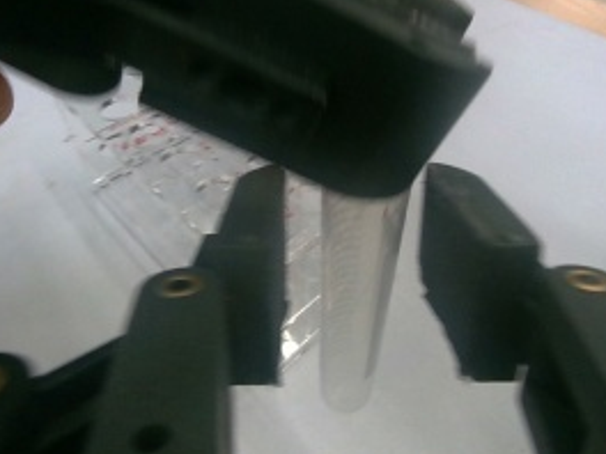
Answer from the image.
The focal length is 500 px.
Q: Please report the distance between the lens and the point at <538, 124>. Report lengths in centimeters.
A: 31.4 centimeters.
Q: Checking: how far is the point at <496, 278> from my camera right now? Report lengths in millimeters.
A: 74 millimeters.
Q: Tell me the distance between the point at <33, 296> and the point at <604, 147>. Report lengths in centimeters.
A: 32.9 centimeters.
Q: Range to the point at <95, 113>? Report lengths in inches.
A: 12.9 inches.
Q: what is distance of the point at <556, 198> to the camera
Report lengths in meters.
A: 0.273 meters.
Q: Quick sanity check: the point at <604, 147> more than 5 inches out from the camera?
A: Yes.
